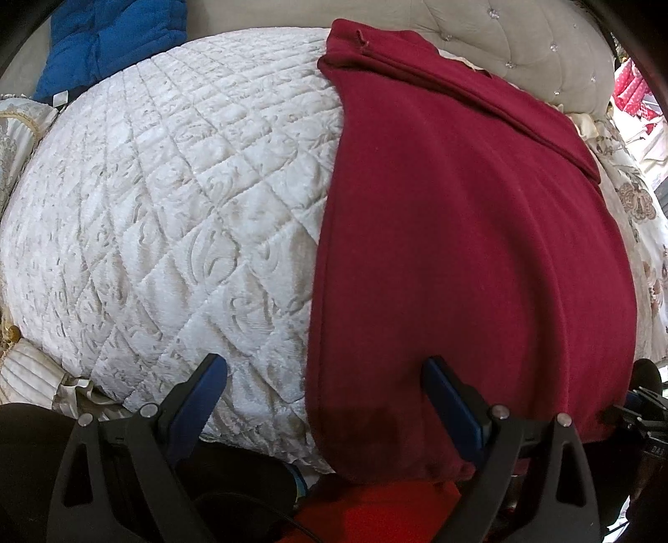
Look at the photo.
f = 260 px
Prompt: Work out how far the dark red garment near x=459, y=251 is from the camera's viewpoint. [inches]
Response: 4.3 in, roughly.

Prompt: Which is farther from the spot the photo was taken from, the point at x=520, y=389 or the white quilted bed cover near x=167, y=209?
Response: It would be the white quilted bed cover near x=167, y=209.

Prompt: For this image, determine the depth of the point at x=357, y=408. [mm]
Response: Roughly 95 mm from the viewpoint.

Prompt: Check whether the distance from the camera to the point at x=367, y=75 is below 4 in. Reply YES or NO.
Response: NO.

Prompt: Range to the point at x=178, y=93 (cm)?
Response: The point at x=178, y=93 sits about 17.4 cm away.

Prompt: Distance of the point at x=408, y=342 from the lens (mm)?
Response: Depth: 101 mm.

